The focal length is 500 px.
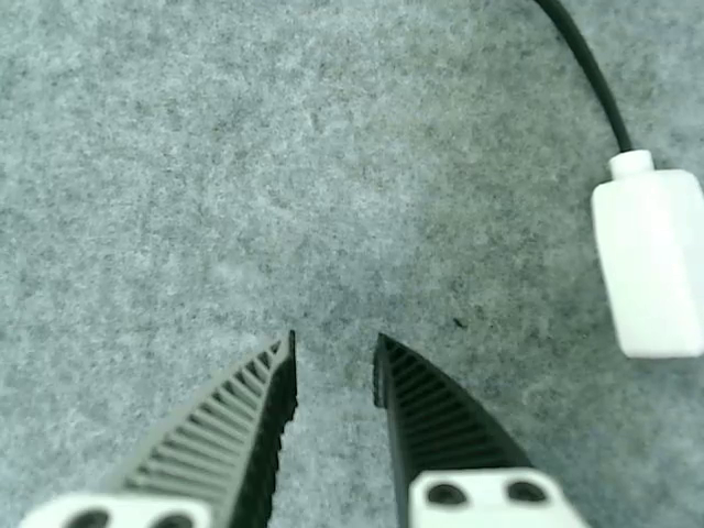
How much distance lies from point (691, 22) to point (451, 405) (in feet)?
0.501

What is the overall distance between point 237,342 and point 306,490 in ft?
0.158

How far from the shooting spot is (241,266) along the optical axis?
0.496 feet

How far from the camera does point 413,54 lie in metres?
0.156

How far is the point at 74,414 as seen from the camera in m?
0.148

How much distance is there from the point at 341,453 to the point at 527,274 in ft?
0.256

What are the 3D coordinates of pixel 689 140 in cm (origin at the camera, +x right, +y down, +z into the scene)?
(10.6, -3.9, 15.6)

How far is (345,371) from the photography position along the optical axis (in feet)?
0.492

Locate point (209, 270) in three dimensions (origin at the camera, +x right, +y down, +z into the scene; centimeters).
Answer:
(-4.3, 0.2, 15.1)

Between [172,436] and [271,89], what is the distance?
108 millimetres

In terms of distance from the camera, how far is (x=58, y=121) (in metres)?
0.152

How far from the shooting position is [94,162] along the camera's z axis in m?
0.152

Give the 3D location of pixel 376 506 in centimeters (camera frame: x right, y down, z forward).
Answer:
(0.8, 7.2, 14.8)

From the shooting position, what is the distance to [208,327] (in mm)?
150

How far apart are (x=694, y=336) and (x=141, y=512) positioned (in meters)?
0.130

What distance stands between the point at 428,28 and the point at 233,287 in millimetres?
101

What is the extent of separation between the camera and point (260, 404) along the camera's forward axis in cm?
9.7

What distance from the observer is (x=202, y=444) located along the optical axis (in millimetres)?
87
